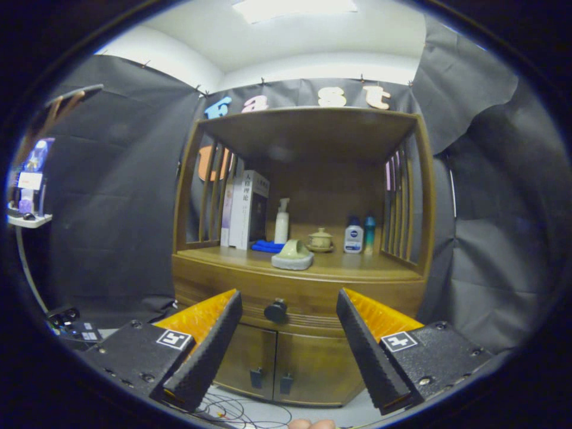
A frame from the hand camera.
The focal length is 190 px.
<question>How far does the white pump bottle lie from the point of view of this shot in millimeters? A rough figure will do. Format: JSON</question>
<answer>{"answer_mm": 654}</answer>
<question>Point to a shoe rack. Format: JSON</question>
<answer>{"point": null}</answer>
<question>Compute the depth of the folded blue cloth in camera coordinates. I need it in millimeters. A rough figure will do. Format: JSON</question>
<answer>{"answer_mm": 557}</answer>
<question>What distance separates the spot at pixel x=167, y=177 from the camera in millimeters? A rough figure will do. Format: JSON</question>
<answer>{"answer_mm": 1086}</answer>
